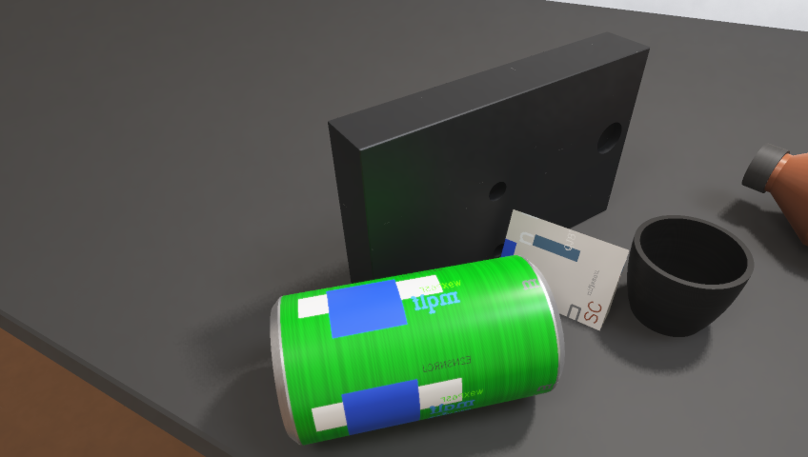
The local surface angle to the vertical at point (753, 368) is 90°.
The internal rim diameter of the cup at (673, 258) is 5.0 cm.
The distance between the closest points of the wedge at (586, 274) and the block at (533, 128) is 0.5 cm.
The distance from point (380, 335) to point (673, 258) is 18.9 cm.
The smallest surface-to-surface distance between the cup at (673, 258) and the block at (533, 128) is 5.3 cm.
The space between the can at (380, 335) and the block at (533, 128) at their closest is 0.9 cm.
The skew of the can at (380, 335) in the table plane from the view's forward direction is 80°.
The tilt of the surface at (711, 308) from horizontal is 84°.
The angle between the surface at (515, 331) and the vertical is 49°.
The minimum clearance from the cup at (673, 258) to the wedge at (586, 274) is 0.4 cm.
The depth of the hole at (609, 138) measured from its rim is 0.6 cm.
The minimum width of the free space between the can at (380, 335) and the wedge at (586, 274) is 2.7 cm.
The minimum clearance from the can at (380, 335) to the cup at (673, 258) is 6.1 cm.
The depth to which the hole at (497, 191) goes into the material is 0.6 cm.
